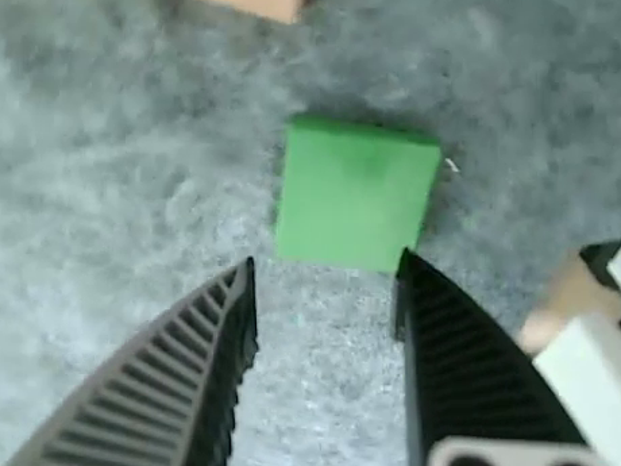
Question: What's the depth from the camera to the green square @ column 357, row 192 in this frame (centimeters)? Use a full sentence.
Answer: The distance between the lens and the green square @ column 357, row 192 is 14.8 centimeters.

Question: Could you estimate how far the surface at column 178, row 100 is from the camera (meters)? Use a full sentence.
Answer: From the lens, the surface at column 178, row 100 is about 0.146 meters away.

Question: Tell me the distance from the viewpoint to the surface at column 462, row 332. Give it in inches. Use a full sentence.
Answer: The surface at column 462, row 332 lies at roughly 4.1 inches from the camera.

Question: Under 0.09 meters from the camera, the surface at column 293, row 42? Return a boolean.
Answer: False

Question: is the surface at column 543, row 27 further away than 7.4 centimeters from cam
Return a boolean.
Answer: True

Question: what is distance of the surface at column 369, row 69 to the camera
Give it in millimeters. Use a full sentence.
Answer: The surface at column 369, row 69 is at a depth of 142 millimeters.

